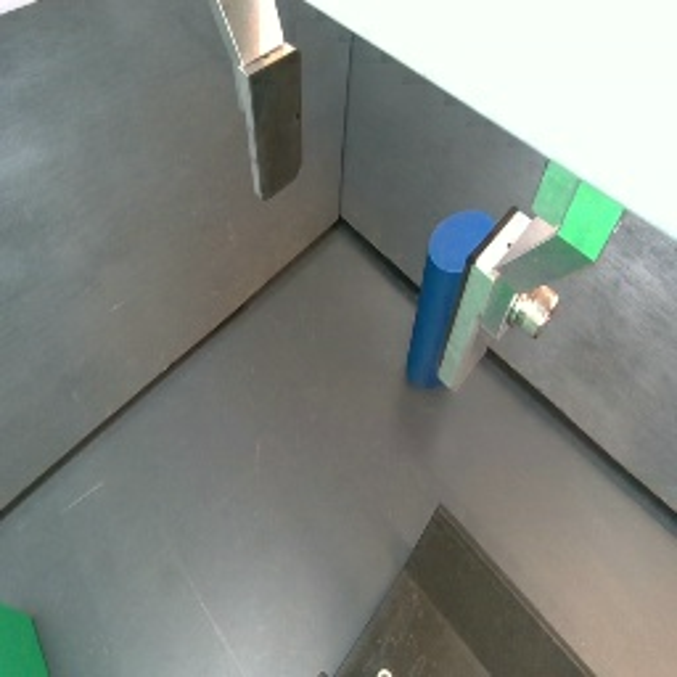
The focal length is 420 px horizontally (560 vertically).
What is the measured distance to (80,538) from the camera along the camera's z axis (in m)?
0.277

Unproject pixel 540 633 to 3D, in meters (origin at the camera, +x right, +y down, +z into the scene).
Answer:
(0.112, 0.117, 0.219)

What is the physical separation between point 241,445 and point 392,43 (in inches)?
10.20

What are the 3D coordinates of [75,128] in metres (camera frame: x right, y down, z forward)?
(-0.181, -0.114, 0.291)

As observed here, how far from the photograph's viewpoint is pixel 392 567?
26.9 cm

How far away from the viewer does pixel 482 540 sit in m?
0.276

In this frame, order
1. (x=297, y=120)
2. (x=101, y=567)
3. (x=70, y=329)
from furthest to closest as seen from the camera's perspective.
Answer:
(x=70, y=329), (x=101, y=567), (x=297, y=120)

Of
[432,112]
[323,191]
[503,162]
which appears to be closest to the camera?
[503,162]

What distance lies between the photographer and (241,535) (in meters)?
0.278

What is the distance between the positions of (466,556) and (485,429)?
94mm

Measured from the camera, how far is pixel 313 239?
0.396 m

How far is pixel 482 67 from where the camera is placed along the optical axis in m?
0.074

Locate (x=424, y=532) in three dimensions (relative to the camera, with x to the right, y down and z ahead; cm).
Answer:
(5.8, 8.8, 25.3)

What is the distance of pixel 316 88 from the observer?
1.280 feet

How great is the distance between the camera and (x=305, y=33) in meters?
0.382

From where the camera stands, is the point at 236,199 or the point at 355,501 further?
the point at 236,199

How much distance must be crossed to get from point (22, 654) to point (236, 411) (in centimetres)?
16.2

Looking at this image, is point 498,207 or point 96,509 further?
point 498,207

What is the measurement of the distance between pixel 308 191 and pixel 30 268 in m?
0.226

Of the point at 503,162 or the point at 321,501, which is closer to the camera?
the point at 321,501

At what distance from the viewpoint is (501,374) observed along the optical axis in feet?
1.105

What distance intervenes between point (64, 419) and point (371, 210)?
0.284m

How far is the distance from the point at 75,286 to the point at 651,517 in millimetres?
423
